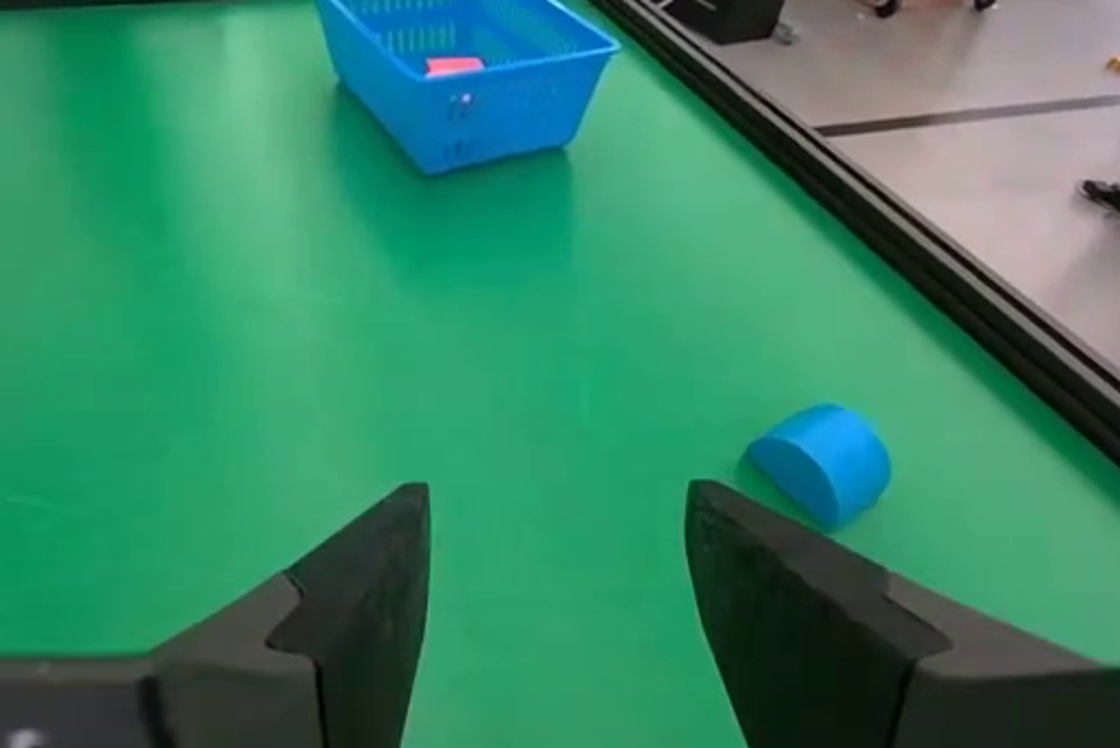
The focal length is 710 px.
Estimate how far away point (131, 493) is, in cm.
22.1
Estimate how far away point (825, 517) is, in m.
0.230
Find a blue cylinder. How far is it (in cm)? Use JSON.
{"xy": [819, 460], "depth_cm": 22.6}
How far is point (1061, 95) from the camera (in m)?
2.490
